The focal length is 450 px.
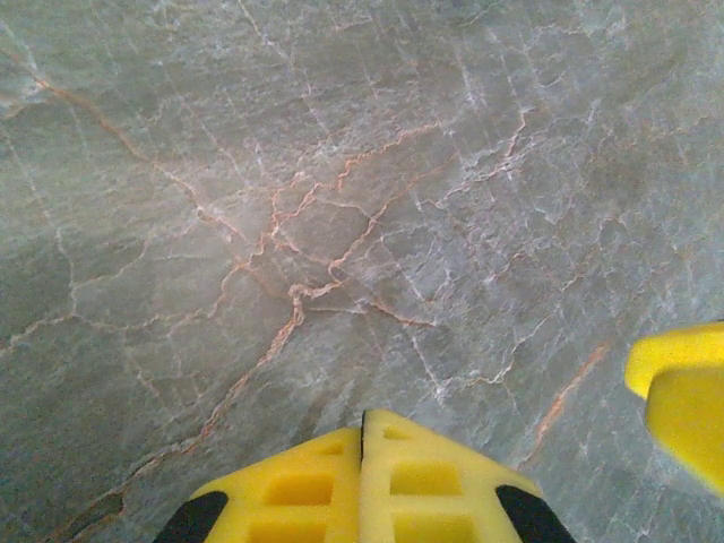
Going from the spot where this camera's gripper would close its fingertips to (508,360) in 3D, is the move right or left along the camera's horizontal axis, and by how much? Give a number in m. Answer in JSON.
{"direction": "right", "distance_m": 0.049}

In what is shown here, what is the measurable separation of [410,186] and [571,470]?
0.12m

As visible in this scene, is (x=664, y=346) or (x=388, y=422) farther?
(x=664, y=346)

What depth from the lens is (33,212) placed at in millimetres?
81

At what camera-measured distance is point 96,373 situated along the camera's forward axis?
0.281ft

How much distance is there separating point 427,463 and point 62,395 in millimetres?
68

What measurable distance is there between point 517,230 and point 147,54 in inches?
4.70

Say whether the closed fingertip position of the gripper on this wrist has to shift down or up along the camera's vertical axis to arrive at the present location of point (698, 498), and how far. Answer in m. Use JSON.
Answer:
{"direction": "down", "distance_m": 0.076}

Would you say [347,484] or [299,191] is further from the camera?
[299,191]

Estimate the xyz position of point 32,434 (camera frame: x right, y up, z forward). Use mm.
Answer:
(-59, -29, 80)

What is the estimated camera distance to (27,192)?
8.1cm

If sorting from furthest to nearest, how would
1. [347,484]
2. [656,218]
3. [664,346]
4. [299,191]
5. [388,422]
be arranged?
[656,218] → [664,346] → [299,191] → [388,422] → [347,484]

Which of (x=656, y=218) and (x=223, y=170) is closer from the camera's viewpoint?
(x=223, y=170)

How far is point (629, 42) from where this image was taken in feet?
0.65

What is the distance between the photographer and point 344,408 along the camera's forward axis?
0.11 meters

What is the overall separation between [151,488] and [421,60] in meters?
0.13

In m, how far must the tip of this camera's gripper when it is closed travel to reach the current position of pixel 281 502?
0.03

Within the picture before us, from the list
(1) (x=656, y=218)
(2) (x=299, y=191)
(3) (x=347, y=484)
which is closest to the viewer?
(3) (x=347, y=484)

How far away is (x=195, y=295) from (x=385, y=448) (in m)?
0.05

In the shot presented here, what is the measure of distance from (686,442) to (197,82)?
0.13 m

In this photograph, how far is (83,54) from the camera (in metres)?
0.09

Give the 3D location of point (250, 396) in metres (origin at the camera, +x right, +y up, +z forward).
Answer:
(-0.024, -0.028, 0.101)

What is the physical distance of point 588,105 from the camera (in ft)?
0.58

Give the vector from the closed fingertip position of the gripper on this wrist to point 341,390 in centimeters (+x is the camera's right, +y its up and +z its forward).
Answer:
(-0.5, 0.4, 2.0)

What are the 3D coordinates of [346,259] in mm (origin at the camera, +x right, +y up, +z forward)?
(-3, 3, 116)

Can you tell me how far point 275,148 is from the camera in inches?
4.19

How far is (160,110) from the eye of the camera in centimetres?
9.3
